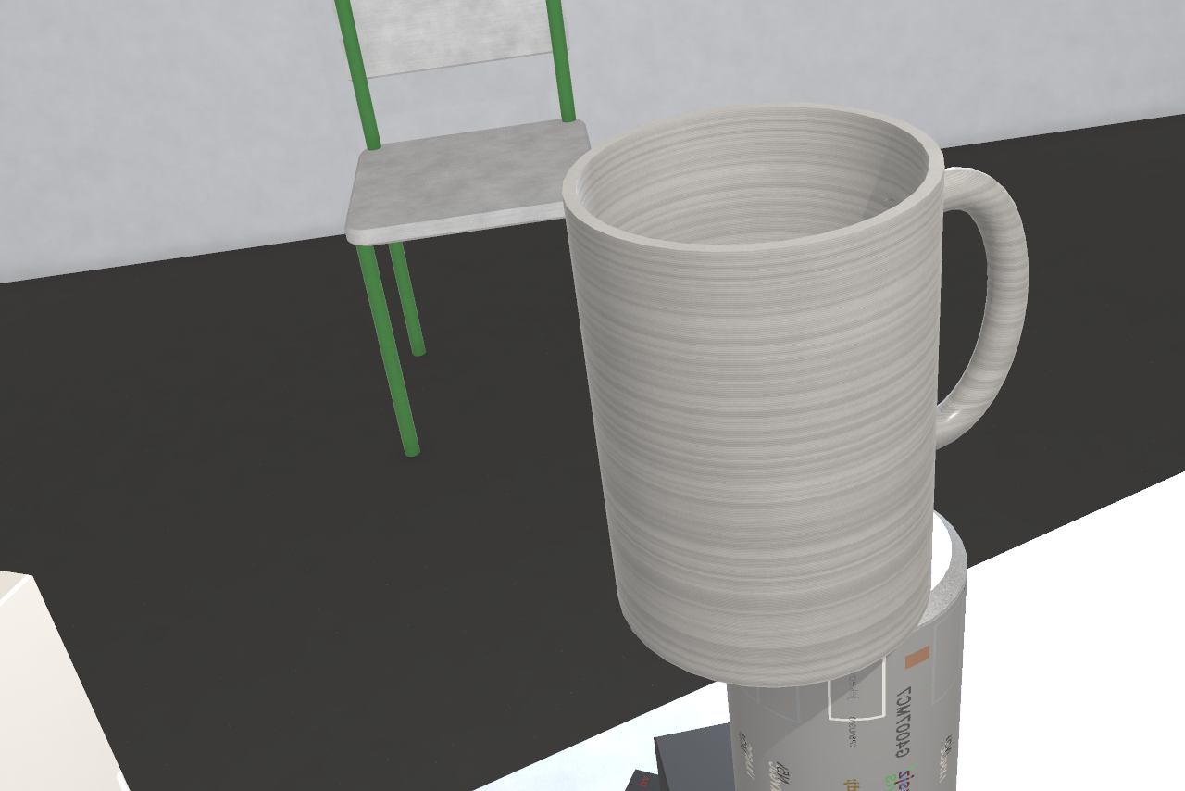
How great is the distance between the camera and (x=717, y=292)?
242mm

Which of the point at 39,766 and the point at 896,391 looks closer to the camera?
the point at 896,391

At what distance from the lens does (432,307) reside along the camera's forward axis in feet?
9.341

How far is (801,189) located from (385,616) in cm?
174.5

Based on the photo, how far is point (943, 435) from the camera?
1.068ft

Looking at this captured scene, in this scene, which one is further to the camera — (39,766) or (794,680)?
(39,766)

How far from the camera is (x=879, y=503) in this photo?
274 millimetres

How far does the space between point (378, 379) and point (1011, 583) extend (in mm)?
2037

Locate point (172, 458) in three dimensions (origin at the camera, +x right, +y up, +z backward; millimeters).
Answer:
(-811, -121, -2435)

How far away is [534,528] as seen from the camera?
211.2 centimetres

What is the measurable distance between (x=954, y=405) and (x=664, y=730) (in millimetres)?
341

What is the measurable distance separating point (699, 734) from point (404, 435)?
1.867 m

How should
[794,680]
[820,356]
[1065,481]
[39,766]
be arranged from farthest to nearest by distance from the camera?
1. [1065,481]
2. [39,766]
3. [794,680]
4. [820,356]

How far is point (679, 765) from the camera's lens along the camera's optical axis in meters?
0.480

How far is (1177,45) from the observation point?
319.1cm

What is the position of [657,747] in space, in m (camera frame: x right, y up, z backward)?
(0.025, -0.136, -0.489)

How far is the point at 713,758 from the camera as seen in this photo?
0.481 metres

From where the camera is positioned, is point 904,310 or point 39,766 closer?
point 904,310

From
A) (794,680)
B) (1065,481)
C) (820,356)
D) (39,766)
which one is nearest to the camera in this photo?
(820,356)

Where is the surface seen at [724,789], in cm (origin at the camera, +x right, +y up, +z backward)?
(4.9, -14.6, -46.8)

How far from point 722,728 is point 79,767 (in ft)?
0.796

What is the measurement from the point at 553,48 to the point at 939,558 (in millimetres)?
2152

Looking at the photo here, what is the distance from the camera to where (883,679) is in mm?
318
